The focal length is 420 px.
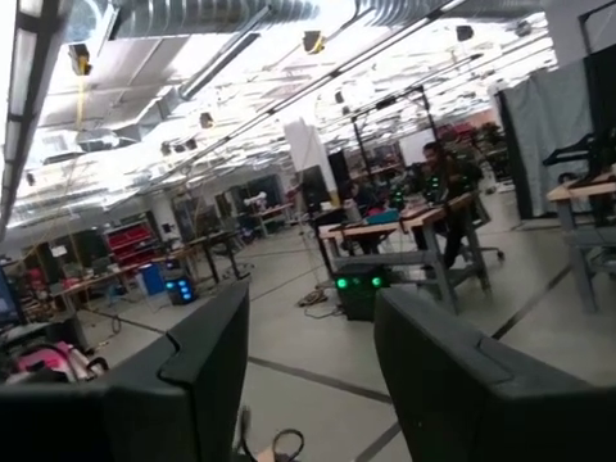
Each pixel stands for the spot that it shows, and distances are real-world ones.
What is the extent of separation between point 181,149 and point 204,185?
0.608m

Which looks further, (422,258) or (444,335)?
(422,258)

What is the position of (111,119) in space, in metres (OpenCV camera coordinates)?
(-2.467, -1.392, 5.029)

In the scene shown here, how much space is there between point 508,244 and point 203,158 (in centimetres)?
406.9

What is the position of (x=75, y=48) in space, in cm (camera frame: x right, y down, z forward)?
(-171.0, -134.4, 291.4)

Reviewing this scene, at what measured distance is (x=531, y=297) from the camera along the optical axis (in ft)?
11.148

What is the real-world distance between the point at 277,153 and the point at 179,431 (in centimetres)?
613.5

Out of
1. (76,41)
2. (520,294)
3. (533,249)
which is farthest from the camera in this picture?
(533,249)

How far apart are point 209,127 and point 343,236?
2853 mm

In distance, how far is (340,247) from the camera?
425.3cm

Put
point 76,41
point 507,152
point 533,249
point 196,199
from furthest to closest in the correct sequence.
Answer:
1. point 196,199
2. point 507,152
3. point 533,249
4. point 76,41

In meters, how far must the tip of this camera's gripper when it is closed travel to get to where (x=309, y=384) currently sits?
3.170

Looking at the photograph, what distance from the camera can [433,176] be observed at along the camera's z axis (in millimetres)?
3719

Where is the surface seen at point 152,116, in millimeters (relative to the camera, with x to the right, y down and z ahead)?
(-1971, -1452, 5118)

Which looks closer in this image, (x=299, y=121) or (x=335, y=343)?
(x=335, y=343)

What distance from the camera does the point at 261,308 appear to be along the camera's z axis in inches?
210.07

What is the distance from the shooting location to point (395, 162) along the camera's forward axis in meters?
5.112

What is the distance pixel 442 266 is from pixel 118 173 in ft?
14.115

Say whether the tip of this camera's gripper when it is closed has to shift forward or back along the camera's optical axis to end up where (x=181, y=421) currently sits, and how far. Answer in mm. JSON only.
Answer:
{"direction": "back", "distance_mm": 56}

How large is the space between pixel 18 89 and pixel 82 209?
3660 millimetres

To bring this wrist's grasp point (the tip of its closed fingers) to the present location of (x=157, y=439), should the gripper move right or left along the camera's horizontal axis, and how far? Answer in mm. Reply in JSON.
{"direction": "left", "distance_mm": 19}

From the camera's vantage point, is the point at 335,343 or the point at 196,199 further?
the point at 196,199

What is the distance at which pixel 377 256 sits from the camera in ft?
12.650

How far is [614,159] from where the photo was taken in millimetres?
2890

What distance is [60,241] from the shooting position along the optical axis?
17.440ft

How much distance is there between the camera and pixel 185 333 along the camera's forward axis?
7.5cm

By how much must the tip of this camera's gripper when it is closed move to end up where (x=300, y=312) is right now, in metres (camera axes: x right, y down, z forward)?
(-0.089, 0.906, 4.651)
